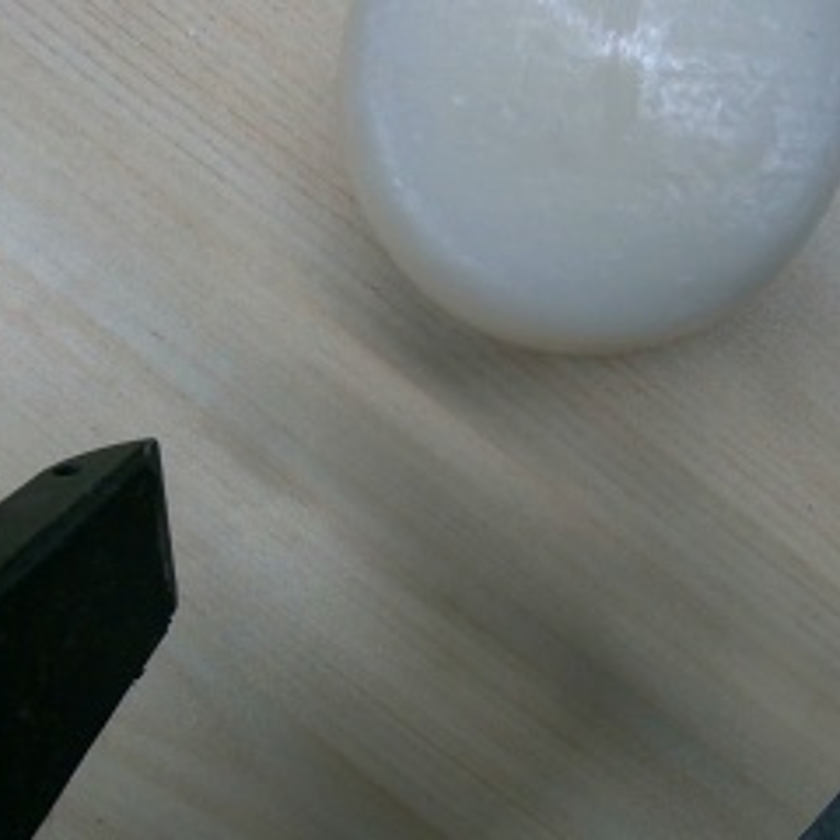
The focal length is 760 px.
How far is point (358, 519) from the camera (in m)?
0.13
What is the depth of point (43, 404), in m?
0.13
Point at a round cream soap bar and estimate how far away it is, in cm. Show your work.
Pixel: (600, 141)
Edges: (351, 176), (838, 176)
Size in pixels = 838 − 351 = 487 px
Physical size ≈ 5.9 cm
Distance from the camera = focal length × physical size / size in pixels = 760 × 5.9 / 487 = 9.2 cm
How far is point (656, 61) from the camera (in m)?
0.09
